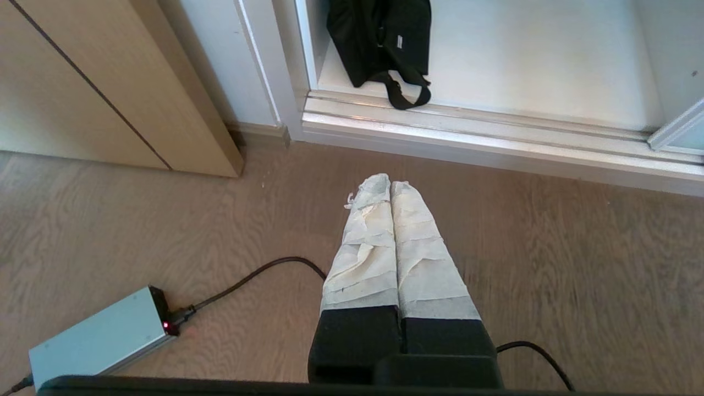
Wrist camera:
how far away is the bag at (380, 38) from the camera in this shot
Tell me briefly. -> The bag at (380, 38) is at a depth of 79 centimeters.
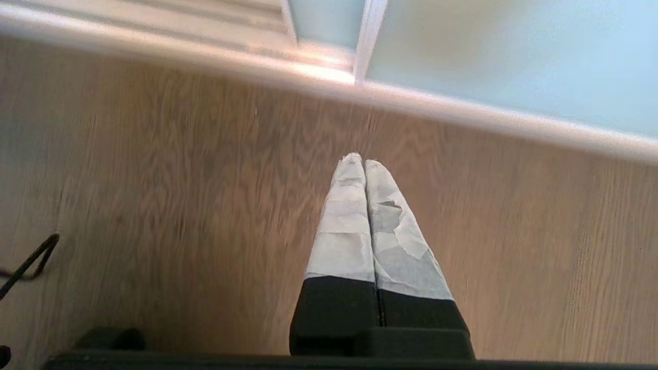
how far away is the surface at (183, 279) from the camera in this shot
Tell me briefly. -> The surface at (183, 279) is at a depth of 59 centimeters.
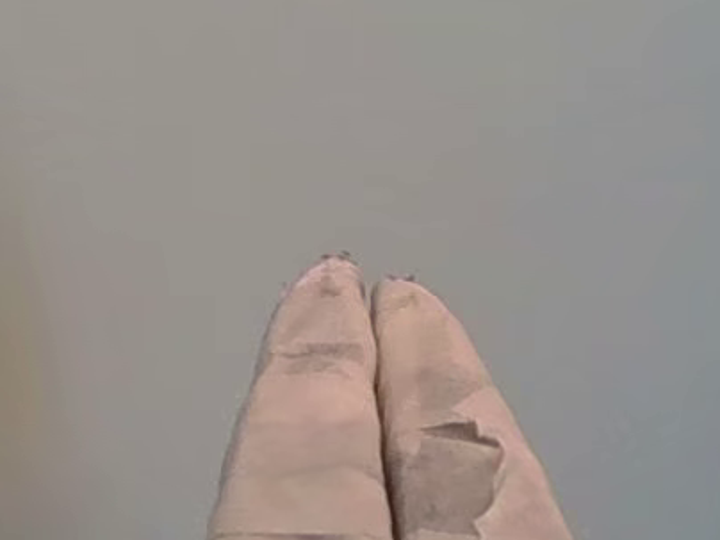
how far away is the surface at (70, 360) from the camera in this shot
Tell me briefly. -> The surface at (70, 360) is at a depth of 36 centimeters.
